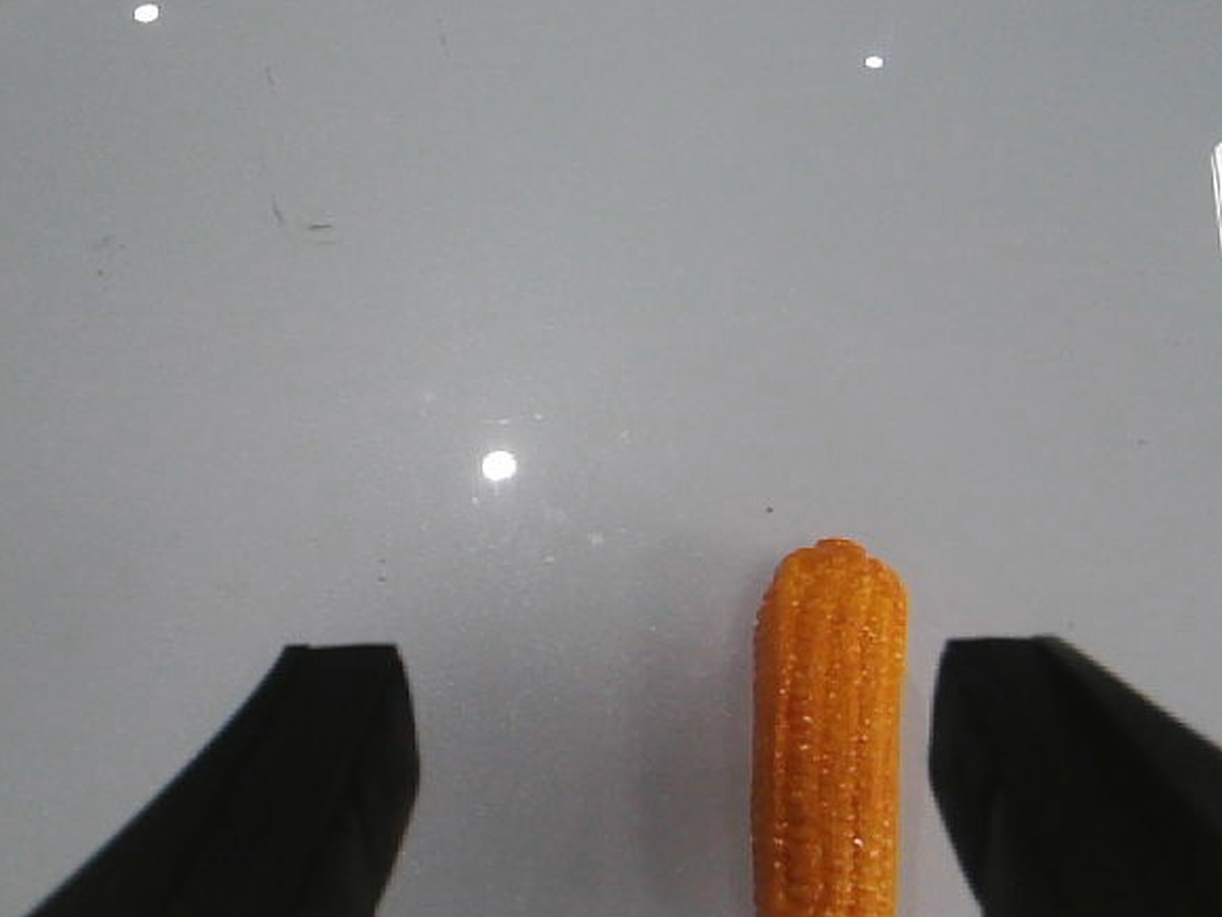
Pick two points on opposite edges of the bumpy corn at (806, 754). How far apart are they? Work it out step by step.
True size: about 4.0 cm
Endpoints: (755, 753), (898, 756)
Size in the image = sqrt((898 - 755)^2 + (756 - 753)^2) = 143 px
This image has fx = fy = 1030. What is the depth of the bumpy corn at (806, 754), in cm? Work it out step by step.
Distance = focal length * true size / size in the image = 1030 * 4.0 / 143 = 28.8 cm
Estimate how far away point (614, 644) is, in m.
0.356
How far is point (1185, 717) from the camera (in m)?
0.341
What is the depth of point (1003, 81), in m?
0.509
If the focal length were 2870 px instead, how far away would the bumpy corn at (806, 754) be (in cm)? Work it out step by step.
Distance = focal length * true size / size in the image = 2870 * 4.0 / 143 = 80.3 cm
